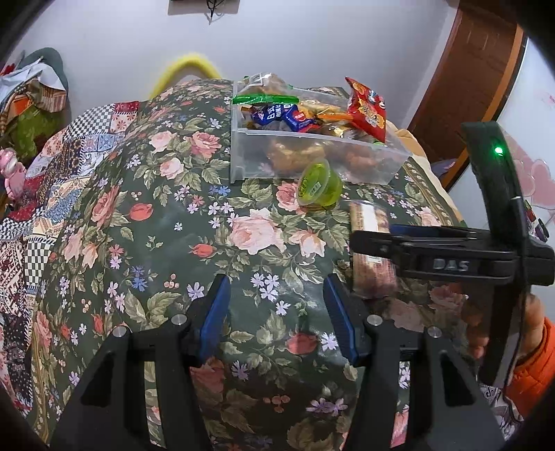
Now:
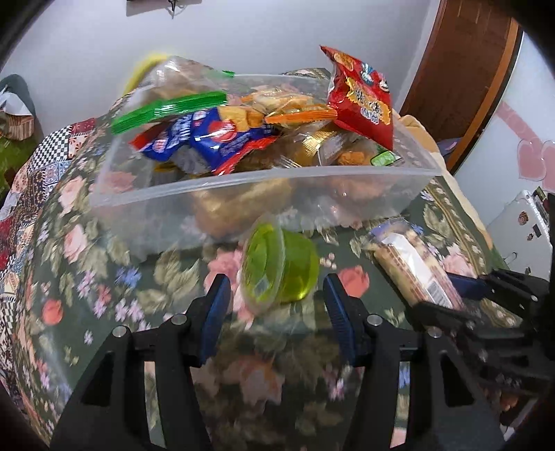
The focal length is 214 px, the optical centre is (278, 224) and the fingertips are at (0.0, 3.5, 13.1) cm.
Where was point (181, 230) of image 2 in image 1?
[259, 169]
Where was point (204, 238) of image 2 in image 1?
[273, 175]
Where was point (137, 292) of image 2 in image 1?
[228, 198]
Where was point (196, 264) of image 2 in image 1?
[270, 186]
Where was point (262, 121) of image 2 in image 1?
[313, 116]
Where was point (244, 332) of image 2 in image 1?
[301, 219]
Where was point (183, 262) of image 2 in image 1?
[261, 185]
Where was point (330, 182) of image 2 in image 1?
[346, 155]
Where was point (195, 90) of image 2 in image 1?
[279, 93]
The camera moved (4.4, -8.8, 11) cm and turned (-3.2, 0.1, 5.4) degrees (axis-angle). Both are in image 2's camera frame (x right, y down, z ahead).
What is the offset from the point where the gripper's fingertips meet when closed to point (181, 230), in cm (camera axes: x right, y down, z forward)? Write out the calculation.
Match in image 1: (259, 169)
Lens distortion: too large to triangulate
Depth: about 12.6 cm
Right of the camera: about -6.2 cm
Down from the camera: about 0.4 cm
Offset = (right, down, depth) - fingertips = (-6.2, 0.4, 12.6) - (0.0, 3.5, 13.1) = (-6.2, -3.1, -0.5) cm
Between the fingers? no
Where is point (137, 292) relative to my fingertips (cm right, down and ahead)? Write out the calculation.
Match in image 1: (228, 198)
Lens distortion: too large to triangulate
Depth: about 12.8 cm
Right of the camera: about -10.5 cm
Down from the camera: about 5.2 cm
Offset = (right, down, depth) - fingertips = (-10.5, 5.2, 12.8) - (0.0, 3.5, 13.1) = (-10.5, 1.7, -0.3) cm
Between the fingers? no
